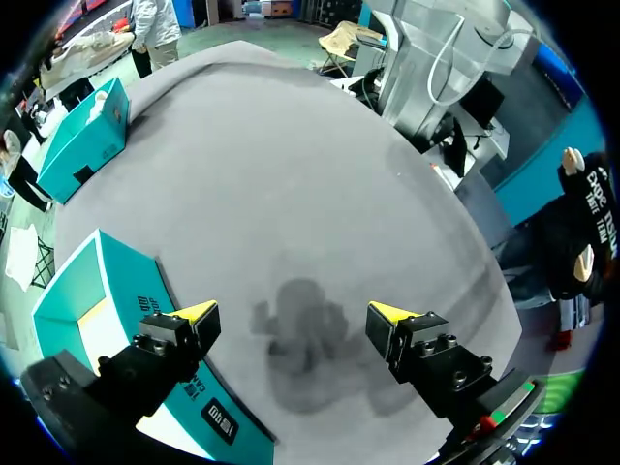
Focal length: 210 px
Prompt: Measure how far pixel (x=316, y=269) and pixel (x=300, y=275) are from each other. Give it in m.
Response: 0.025

Prompt: Looking at this photo, what's the depth of pixel (x=393, y=170) in m?
Response: 0.389

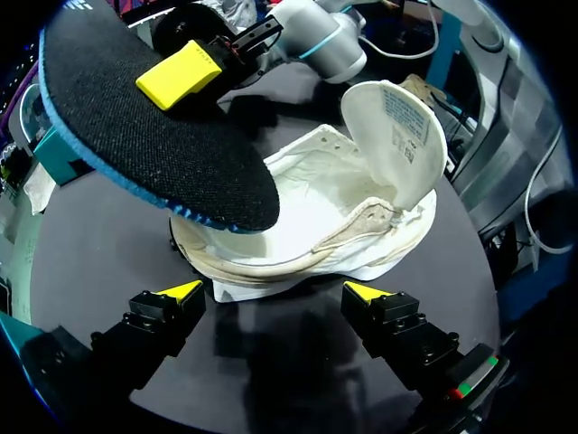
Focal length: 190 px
Prompt: Measure how far pixel (x=384, y=256) and pixel (x=301, y=178) are from each other. Give it in m.
Response: 0.102

Prompt: Looking at this photo, what's the depth of pixel (x=301, y=178) in m?
Response: 0.164

